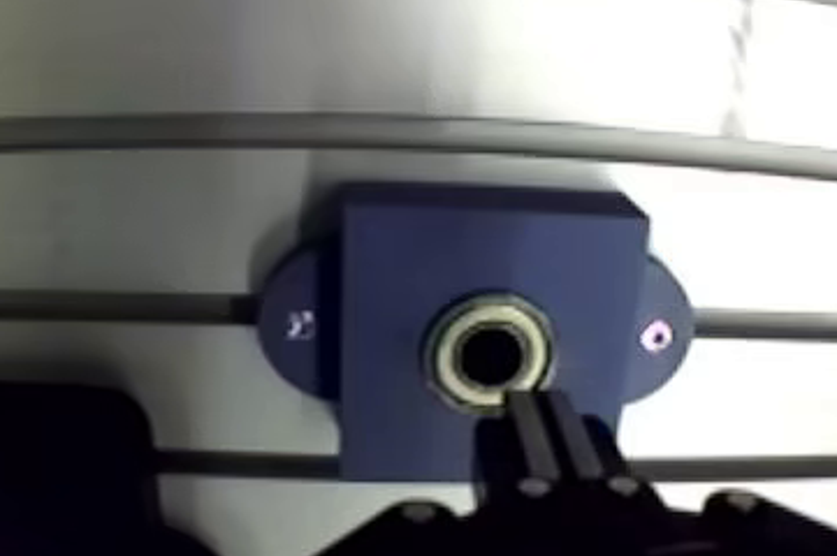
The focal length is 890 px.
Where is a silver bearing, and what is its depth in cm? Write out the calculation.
Position in the image: (490, 334)
Edges: (427, 353), (552, 353)
Apparent size = 552 - 427 = 125 px
True size ≈ 3.2 cm
Distance from the camera = focal length · true size / apparent size = 890 · 3.2 / 125 = 22.8 cm
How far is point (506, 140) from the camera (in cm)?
22.9
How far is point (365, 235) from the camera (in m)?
0.209
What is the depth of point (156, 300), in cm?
24.8
